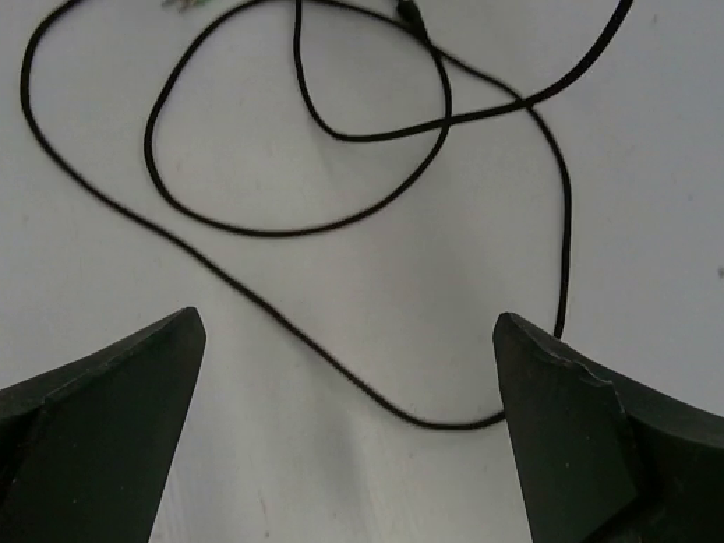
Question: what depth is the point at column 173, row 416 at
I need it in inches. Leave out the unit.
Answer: 5.2

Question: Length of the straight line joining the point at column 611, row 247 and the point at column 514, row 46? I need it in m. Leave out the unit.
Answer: 0.159

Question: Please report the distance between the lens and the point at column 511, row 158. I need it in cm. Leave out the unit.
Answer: 35.8

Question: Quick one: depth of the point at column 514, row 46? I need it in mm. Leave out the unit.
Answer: 386

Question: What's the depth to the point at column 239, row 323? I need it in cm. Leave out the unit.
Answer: 30.1

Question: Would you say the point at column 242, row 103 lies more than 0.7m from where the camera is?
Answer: No.

